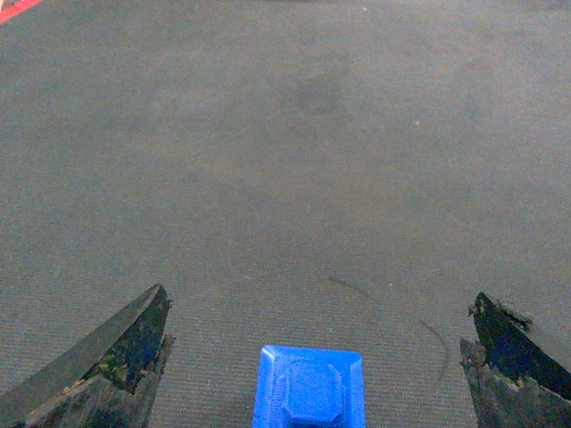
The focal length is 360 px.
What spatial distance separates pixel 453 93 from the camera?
1.652 ft

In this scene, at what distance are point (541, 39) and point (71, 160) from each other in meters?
0.803

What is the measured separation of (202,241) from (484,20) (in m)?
0.777

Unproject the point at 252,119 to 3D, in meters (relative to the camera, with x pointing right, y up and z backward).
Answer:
(-0.049, 0.124, -0.432)

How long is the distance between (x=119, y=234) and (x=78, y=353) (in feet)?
0.818

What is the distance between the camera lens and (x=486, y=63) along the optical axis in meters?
0.581

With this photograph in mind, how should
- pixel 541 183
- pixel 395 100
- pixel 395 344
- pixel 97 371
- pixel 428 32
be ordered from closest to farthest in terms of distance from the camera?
pixel 97 371 → pixel 395 344 → pixel 541 183 → pixel 395 100 → pixel 428 32

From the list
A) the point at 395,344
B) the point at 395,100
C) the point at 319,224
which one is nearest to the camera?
the point at 395,344

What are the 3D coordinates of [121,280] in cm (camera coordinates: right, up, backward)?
(-12.9, -4.3, -26.9)

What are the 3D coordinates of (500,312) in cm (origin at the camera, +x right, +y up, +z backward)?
(5.1, -2.2, -8.9)

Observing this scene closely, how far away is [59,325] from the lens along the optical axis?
0.242 metres

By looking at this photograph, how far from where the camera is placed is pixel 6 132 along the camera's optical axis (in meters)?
0.395

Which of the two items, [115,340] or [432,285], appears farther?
[432,285]

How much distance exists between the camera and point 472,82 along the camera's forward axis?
1.738 ft

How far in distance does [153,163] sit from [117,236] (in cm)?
10.0

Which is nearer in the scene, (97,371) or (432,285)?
(97,371)

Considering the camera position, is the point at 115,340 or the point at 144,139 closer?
the point at 115,340

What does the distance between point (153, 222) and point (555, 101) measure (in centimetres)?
54.7

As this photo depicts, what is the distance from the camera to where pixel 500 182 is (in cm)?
36.6

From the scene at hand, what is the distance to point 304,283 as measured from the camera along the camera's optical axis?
27.1 cm

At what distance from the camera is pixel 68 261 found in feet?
0.911

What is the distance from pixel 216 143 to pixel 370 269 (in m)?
0.222

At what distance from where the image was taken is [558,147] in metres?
0.417
